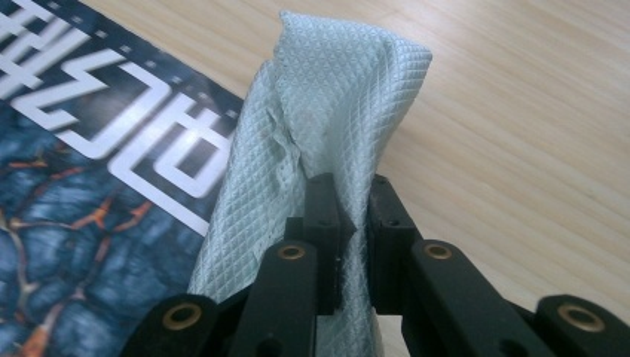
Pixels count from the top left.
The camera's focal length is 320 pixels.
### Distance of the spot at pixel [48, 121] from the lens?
I'd estimate 11.6 cm.

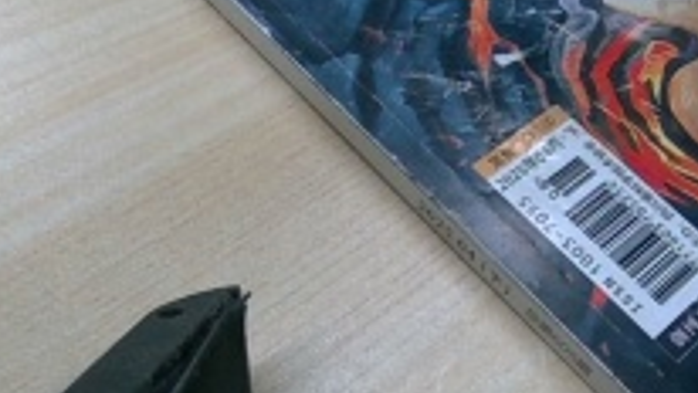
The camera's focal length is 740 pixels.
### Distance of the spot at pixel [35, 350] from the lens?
I'd estimate 11.3 cm.

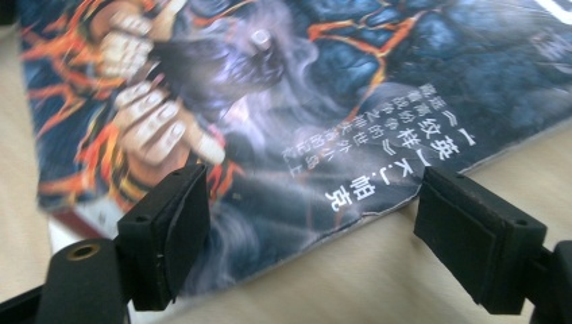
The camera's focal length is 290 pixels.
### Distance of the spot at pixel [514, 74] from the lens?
I'd estimate 11.1 cm.

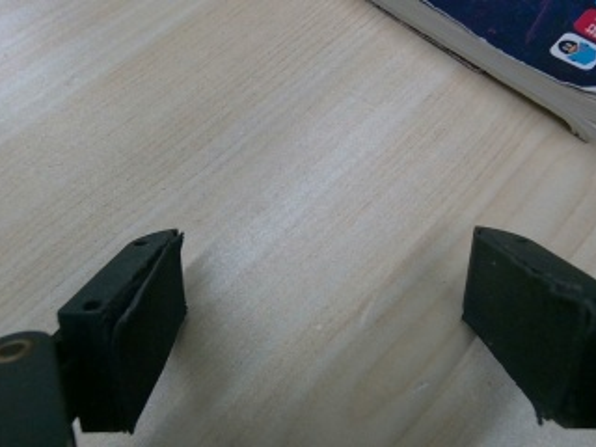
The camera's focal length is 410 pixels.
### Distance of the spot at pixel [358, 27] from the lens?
I'd estimate 14.1 cm.

